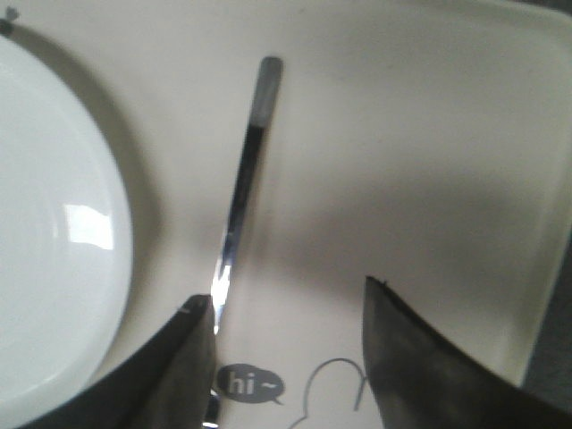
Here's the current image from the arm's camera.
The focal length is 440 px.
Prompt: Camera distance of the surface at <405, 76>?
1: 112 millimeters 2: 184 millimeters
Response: 2

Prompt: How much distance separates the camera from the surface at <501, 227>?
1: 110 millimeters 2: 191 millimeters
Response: 2

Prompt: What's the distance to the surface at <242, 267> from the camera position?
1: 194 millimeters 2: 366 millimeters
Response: 1

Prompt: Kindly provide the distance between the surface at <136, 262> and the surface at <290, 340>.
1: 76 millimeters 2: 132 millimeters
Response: 1

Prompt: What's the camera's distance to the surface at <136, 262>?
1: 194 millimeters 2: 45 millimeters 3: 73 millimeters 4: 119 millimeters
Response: 1

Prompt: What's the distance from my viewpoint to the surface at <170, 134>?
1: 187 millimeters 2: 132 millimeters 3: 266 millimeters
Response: 1

